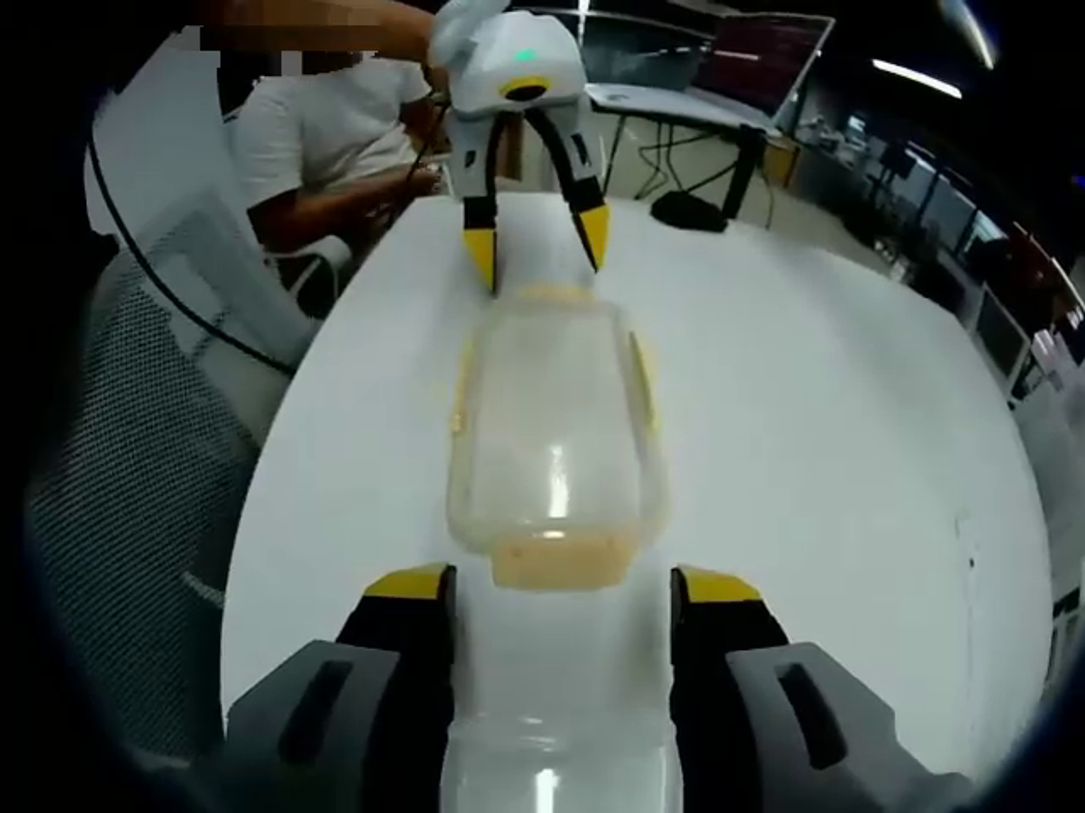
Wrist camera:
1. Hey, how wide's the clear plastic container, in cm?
11.2 cm
